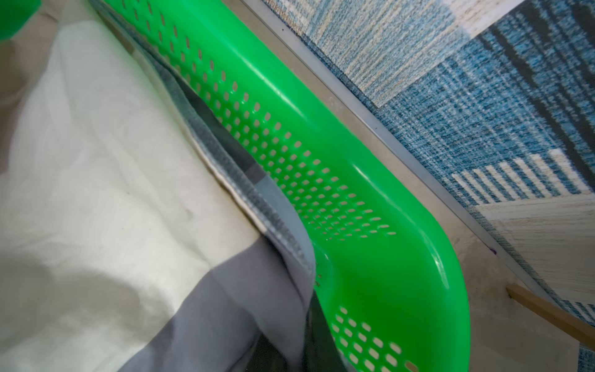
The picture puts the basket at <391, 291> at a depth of 148 millimetres.
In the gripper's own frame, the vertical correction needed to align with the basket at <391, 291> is 41 millimetres down.
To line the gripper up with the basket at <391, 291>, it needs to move 68 millimetres right.
